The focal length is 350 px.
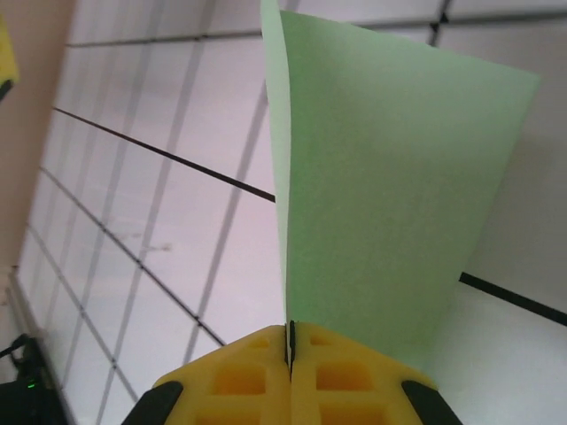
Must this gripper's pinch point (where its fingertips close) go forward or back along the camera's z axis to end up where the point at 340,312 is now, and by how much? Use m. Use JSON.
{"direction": "forward", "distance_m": 0.028}

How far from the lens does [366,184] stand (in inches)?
4.58

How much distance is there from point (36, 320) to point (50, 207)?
0.164 m

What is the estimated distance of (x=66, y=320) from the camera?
1.378 ft

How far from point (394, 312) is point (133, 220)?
0.897 ft

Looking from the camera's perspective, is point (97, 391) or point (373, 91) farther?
point (97, 391)

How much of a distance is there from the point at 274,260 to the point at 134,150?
22.1 cm

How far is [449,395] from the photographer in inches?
5.25

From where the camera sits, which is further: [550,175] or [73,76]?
[73,76]

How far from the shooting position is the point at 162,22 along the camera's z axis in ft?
1.101

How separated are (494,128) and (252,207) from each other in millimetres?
139

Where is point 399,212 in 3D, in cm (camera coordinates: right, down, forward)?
(4.0, -0.1, 12.0)

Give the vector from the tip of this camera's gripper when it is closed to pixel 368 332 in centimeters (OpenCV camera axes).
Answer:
(2.9, 0.8, 3.3)

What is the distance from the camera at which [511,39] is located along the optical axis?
133 mm

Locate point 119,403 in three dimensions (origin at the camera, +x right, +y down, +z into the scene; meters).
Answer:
(-0.146, 0.166, 0.308)

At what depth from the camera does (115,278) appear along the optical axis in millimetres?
339

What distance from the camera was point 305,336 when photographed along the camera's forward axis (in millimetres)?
80

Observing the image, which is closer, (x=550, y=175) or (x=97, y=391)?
(x=550, y=175)

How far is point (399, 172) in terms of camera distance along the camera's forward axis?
4.63 inches

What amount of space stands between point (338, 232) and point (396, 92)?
0.049 meters

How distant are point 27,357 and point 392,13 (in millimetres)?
578

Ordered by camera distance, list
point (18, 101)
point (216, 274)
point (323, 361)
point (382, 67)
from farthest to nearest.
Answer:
point (18, 101) > point (216, 274) > point (382, 67) > point (323, 361)

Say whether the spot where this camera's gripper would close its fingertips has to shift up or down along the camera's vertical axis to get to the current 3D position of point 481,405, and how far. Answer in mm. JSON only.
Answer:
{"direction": "down", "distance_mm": 35}

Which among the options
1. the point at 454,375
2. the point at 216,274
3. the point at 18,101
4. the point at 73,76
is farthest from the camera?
the point at 18,101

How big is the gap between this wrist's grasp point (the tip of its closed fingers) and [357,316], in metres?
0.039

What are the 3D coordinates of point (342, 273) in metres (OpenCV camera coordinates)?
(0.020, 0.019, 0.119)

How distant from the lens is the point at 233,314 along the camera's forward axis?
0.221 meters
